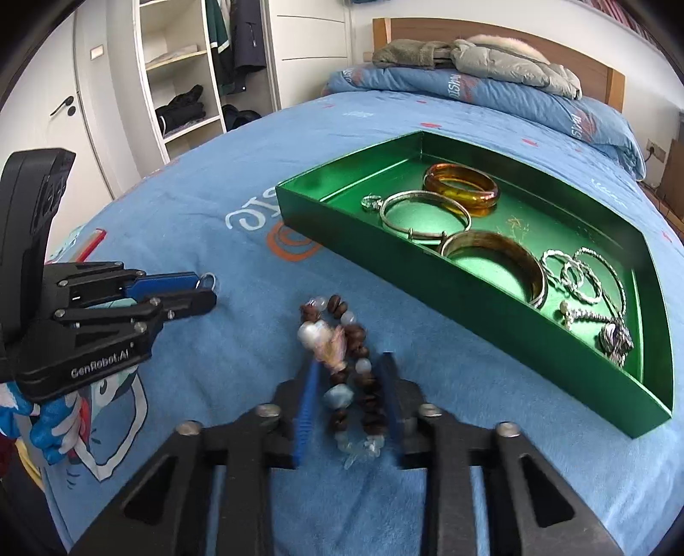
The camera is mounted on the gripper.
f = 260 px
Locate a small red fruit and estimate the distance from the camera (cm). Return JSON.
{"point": null, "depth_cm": null}
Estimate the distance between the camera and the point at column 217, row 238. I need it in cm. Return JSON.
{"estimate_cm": 20.1}
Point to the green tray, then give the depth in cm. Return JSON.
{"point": [427, 273], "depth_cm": 12.7}
